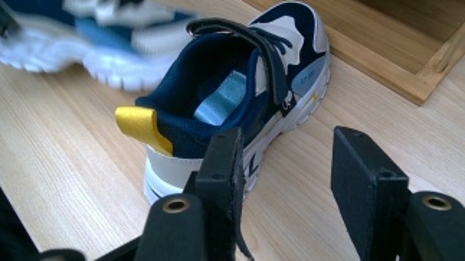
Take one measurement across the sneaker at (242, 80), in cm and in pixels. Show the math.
True size ≈ 21.2 cm
Opposite edges: (146, 194), (306, 5)
Apparent size = √((306 − 146)² + (194 − 5)²) = 248 px
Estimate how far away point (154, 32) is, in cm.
26.9
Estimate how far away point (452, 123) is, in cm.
26.9
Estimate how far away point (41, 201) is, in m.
0.260
